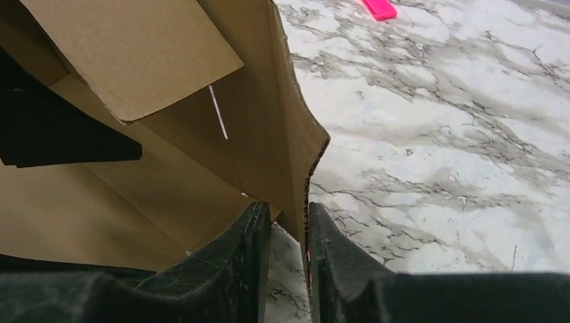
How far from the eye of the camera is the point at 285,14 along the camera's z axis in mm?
449

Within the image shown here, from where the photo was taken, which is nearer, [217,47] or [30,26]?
[217,47]

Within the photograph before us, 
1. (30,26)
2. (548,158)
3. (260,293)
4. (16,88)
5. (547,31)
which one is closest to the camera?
(260,293)

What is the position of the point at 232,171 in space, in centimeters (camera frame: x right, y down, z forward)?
(-3.8, 0.8, 27.5)

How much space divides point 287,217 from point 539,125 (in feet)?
0.802

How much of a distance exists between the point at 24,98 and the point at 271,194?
0.146 meters

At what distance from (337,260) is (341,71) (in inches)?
12.56

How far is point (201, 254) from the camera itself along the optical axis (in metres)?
0.093

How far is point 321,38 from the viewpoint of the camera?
41.6 cm

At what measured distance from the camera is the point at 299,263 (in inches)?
10.24

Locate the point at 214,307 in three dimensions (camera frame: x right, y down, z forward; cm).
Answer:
(-1.1, 2.4, 6.1)

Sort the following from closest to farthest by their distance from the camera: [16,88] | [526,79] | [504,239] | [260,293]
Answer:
[260,293]
[16,88]
[504,239]
[526,79]

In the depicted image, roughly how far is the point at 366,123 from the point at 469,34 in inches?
7.25

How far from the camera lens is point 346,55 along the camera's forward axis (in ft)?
1.297

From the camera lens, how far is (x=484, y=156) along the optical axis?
30.4cm

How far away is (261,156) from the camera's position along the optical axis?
0.722ft

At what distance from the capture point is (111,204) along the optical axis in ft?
0.965

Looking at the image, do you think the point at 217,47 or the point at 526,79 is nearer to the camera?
the point at 217,47

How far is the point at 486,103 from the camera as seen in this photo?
1.117ft

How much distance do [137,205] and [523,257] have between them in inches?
11.24

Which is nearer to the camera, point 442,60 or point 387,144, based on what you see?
point 387,144

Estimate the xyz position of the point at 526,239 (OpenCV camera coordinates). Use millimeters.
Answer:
(173, 56, 258)

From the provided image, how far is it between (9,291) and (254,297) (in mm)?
76
